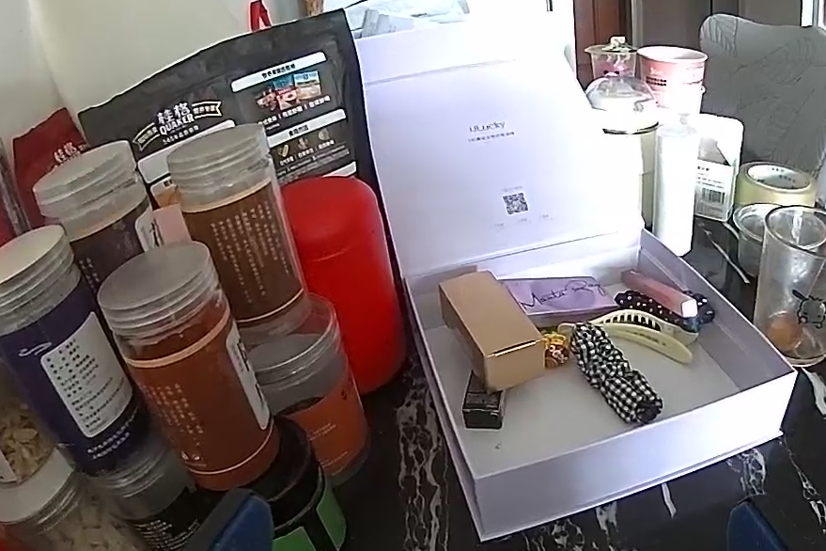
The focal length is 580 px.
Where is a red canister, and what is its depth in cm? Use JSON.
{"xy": [337, 230], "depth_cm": 37.0}
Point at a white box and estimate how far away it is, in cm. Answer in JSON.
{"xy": [489, 153], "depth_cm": 51.7}
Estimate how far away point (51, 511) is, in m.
0.235
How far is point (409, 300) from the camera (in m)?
0.457
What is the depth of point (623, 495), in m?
0.349
